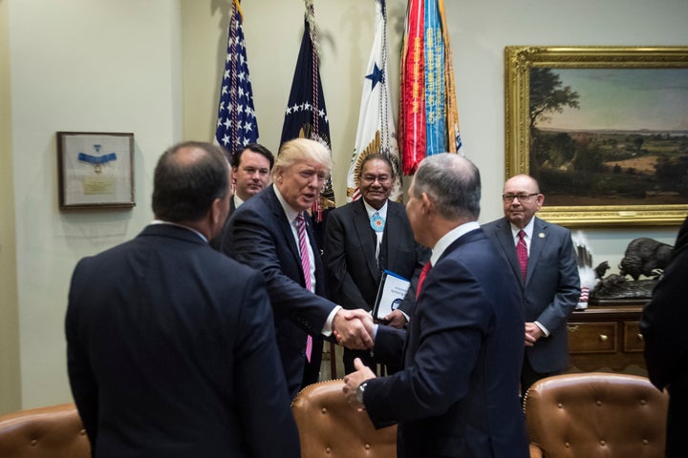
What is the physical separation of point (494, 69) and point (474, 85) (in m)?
0.22

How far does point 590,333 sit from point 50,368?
368 centimetres

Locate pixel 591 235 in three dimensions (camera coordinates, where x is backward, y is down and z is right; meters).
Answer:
(-5.11, 0.05, 2.09)

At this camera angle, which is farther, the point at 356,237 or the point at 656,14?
the point at 656,14

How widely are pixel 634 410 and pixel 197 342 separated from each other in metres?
1.87

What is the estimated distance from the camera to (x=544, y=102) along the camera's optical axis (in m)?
5.02

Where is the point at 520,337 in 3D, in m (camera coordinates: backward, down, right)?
(-1.79, 0.32, 0.52)

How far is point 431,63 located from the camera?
4.57 metres

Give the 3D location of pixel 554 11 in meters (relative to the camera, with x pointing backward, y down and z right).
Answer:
(-5.05, -1.81, 1.76)

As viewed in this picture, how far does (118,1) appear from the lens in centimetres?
400

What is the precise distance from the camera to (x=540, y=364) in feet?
11.7

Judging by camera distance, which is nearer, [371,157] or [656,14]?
[371,157]

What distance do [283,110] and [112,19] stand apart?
144cm

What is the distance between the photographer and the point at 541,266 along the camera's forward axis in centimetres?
362

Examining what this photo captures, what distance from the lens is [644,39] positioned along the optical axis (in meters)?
5.14

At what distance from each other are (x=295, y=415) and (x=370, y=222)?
174 cm

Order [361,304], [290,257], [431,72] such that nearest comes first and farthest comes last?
[290,257] < [361,304] < [431,72]

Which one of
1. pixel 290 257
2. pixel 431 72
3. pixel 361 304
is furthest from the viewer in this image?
pixel 431 72

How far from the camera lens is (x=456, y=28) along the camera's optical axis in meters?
4.99

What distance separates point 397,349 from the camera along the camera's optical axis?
2.41m

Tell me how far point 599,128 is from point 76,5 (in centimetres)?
408

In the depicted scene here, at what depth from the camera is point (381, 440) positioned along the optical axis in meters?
2.35

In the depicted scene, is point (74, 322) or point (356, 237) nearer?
point (74, 322)
